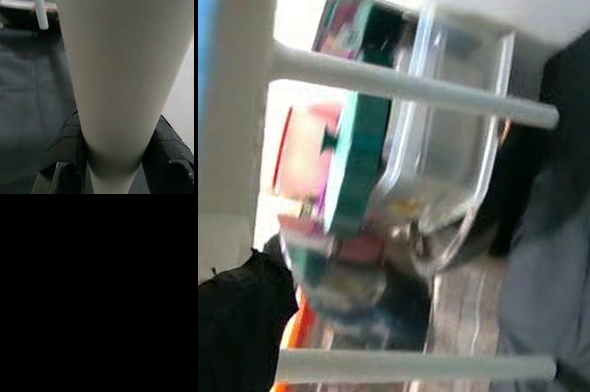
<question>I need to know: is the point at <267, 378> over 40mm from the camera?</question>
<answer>yes</answer>
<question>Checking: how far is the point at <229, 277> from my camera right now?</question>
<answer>88mm</answer>
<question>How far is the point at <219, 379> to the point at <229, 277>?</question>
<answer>20mm</answer>
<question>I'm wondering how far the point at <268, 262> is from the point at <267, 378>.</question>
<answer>22mm</answer>
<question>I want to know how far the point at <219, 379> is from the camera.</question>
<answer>74mm</answer>
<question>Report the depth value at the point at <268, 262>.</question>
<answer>100mm</answer>
